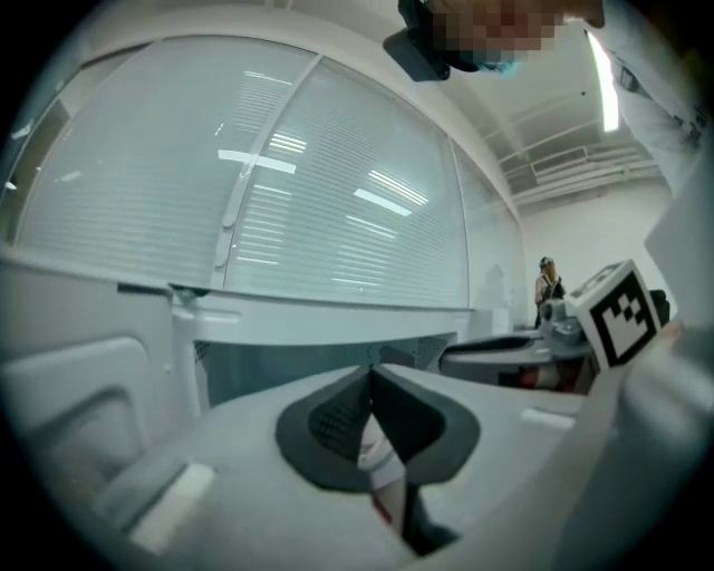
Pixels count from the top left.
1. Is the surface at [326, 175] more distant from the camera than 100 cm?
no
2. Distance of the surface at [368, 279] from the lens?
It's 63 cm away.
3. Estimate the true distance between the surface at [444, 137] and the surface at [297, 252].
169 cm
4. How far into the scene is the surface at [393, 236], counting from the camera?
About 71 cm from the camera.
